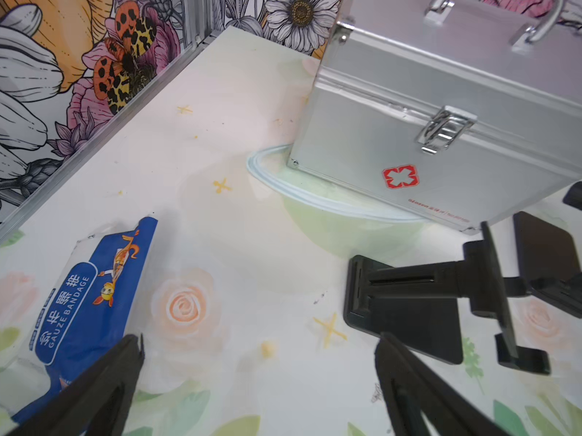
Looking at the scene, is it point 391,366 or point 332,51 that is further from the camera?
point 332,51

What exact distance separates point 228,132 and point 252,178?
0.083 m

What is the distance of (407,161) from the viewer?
276 millimetres

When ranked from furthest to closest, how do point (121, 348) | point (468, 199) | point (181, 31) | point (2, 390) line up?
1. point (181, 31)
2. point (468, 199)
3. point (2, 390)
4. point (121, 348)

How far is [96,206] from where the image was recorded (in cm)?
24.3

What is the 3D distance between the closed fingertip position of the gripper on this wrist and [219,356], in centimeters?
14.3

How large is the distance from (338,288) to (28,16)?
0.400 metres

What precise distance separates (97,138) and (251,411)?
370 millimetres

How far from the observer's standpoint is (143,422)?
0.584 feet

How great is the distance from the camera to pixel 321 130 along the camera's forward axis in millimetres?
267

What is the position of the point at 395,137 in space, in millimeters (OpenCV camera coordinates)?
(102, -75, 256)

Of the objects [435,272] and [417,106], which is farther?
[417,106]

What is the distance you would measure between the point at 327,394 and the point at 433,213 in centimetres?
23.4

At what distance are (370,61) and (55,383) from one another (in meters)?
0.327

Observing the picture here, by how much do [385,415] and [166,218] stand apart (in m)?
0.270

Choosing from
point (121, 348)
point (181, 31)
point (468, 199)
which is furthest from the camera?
point (181, 31)

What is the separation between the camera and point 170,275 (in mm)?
231

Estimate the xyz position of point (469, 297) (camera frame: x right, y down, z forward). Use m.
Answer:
(0.117, 0.049, 0.181)

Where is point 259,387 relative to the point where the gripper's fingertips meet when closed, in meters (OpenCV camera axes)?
(-0.016, 0.087, 0.114)

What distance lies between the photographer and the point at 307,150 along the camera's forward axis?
0.968 ft

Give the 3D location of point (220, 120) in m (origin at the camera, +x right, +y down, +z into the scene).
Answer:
(-0.105, -0.134, 0.347)

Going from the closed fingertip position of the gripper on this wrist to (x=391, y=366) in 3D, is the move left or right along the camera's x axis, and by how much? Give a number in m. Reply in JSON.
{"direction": "right", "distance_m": 0.049}

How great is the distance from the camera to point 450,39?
0.225 metres

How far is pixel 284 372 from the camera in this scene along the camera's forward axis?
0.220m

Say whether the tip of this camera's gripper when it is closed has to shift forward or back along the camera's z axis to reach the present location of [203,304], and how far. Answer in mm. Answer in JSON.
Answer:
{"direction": "forward", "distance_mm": 132}

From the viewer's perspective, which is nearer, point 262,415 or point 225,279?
point 262,415

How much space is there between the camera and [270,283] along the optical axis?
0.254m
